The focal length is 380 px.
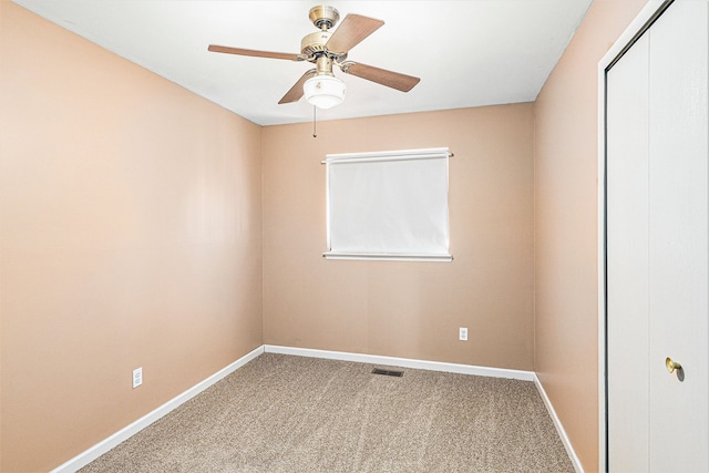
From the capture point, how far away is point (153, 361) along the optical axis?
8.86 ft

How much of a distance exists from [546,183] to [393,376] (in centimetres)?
209

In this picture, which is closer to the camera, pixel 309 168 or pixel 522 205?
pixel 522 205

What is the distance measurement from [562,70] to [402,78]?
113cm

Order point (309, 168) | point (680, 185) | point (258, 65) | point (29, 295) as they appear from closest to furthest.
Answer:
point (680, 185) → point (29, 295) → point (258, 65) → point (309, 168)

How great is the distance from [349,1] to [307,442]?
2.53 metres

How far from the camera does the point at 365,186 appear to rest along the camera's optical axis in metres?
3.78

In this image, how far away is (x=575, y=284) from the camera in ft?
7.05

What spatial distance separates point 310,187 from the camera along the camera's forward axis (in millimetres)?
3951

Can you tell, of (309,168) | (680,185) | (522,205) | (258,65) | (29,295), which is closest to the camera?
(680,185)

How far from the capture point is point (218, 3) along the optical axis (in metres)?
1.85

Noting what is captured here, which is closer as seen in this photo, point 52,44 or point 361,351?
point 52,44

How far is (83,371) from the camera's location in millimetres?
2197

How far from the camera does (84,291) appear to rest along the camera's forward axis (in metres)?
2.20

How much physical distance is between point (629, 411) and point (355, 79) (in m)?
2.50

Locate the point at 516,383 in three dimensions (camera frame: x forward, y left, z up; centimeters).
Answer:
(331, -141, -128)

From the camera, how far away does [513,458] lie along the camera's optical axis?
7.38 feet

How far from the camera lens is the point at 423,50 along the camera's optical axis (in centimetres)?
235

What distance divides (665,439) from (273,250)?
347 cm

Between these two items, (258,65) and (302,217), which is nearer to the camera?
(258,65)

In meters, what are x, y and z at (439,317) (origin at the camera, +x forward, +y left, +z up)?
(3.61, -0.80, -0.77)

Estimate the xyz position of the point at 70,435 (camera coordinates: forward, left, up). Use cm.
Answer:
(212, 158, -111)

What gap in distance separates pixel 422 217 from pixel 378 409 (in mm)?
1731
